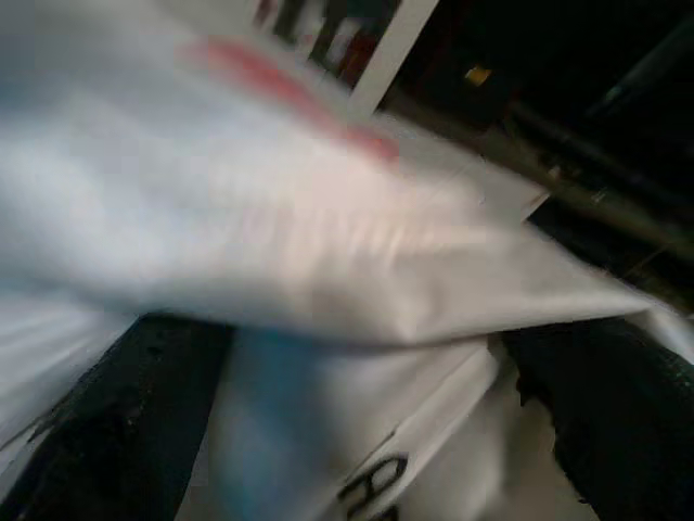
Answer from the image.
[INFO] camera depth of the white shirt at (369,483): 84 millimetres
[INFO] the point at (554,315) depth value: 84 millimetres
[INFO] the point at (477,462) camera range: 90 millimetres
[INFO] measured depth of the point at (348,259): 91 millimetres
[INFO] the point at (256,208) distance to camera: 90 millimetres
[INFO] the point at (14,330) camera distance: 76 millimetres
